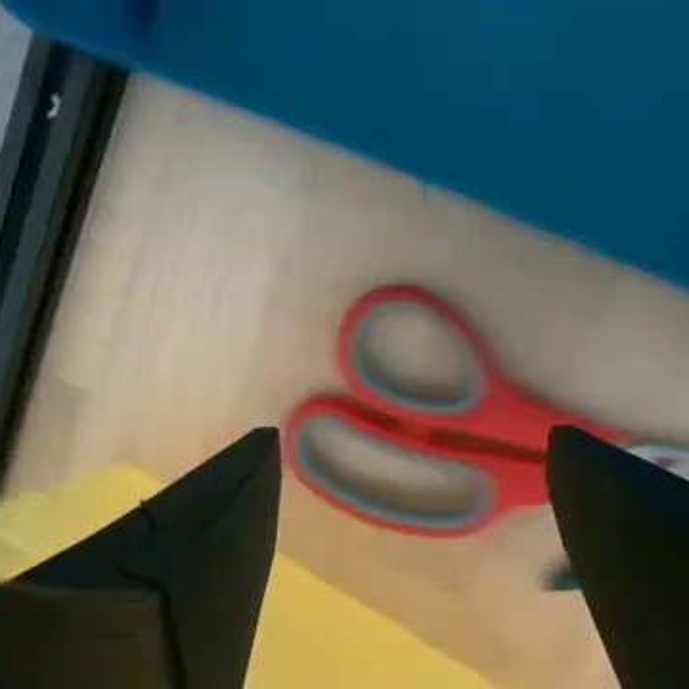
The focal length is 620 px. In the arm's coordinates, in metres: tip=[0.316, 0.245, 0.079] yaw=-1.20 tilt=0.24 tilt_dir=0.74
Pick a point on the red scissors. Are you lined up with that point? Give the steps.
Red scissors: at (425, 414)
Spot straight below the gripper: (418, 379)
Offset right in the picture ≈ 0.002 m
Offset up in the picture ≈ -0.011 m
Picture right, in the arm's axes = (cos(yaw), sin(yaw)) = (cos(-1.20), sin(-1.20)) = (0.362, -0.932)
Picture up, in the arm's axes = (-sin(yaw), cos(yaw)) = (0.932, 0.362)
Move = offset right * picture right + offset up * picture up = 0.002 * (0.362, -0.932) + (-0.011) * (0.932, 0.362) = (-0.010, -0.006) m
New position = tip + move = (0.316, 0.245) + (-0.010, -0.006) = (0.306, 0.239) m
Distance to move = sqrt((-0.010)^2 + (-0.006)^2) = 0.012 m
Lined up (within 0.02 m)? 0.012 < 0.02, so yes
